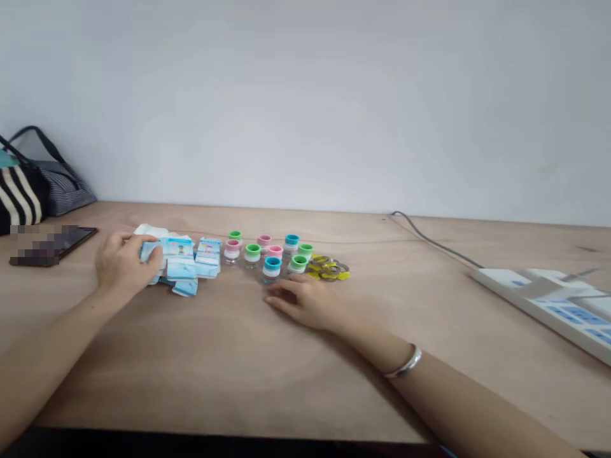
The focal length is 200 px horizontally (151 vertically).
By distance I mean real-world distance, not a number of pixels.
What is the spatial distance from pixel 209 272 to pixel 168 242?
0.348 feet

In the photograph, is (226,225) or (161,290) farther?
(226,225)

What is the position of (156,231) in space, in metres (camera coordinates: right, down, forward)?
(-0.290, 0.009, 0.339)

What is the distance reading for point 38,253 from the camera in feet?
0.806

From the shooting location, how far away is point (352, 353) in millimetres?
300

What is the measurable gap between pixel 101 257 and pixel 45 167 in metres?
0.485

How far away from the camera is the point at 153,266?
0.238 meters

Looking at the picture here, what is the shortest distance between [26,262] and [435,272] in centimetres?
82.5

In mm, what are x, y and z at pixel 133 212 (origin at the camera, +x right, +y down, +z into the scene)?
(-470, -60, 453)

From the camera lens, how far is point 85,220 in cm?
37.4

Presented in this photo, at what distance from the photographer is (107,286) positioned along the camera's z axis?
0.623ft

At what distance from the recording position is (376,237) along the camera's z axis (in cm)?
66.3

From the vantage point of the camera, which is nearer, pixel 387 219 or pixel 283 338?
pixel 283 338

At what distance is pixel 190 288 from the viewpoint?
0.294 metres

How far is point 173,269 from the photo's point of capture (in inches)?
10.70

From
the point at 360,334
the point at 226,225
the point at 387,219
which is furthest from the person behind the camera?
the point at 387,219

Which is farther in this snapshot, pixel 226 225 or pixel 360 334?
pixel 226 225

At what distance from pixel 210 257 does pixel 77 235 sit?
0.343m

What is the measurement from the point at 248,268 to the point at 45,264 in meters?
0.391

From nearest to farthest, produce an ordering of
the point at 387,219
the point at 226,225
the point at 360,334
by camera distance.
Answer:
the point at 360,334
the point at 226,225
the point at 387,219

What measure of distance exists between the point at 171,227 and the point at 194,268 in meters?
0.235

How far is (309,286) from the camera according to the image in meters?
0.311

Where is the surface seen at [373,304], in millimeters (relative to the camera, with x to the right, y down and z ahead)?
(106, 170, 411)
